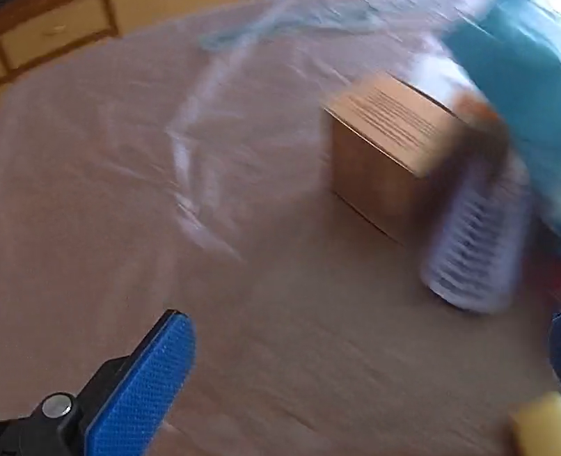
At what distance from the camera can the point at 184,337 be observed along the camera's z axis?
0.11m

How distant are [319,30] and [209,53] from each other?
9.8 centimetres

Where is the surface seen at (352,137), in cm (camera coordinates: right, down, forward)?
(3.4, -4.3, 19.7)

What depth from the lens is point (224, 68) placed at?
0.33 metres

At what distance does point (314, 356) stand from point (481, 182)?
11.9 centimetres

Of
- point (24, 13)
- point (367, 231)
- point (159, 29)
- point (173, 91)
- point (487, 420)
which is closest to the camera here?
point (487, 420)

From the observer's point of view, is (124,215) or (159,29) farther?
(159,29)

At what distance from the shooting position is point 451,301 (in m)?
0.19

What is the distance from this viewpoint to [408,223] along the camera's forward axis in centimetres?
22.0

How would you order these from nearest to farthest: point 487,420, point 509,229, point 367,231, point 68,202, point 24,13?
point 487,420
point 509,229
point 367,231
point 68,202
point 24,13

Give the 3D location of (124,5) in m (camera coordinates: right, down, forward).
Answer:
(-0.615, -0.788, 1.356)

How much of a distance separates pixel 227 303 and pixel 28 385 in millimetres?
127

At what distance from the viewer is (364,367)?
188mm

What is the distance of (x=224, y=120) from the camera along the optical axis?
0.29 meters

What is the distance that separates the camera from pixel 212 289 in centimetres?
21.9

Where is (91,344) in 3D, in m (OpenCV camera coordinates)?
(-0.103, 0.062, 0.206)

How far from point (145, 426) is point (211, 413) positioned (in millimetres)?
102

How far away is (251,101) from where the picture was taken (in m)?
0.30

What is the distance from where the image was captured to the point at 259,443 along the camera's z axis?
0.17 meters

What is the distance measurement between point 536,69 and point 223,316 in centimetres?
18.7

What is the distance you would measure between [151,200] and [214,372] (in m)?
0.11

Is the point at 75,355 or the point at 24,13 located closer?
the point at 75,355

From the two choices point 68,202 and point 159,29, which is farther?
point 159,29
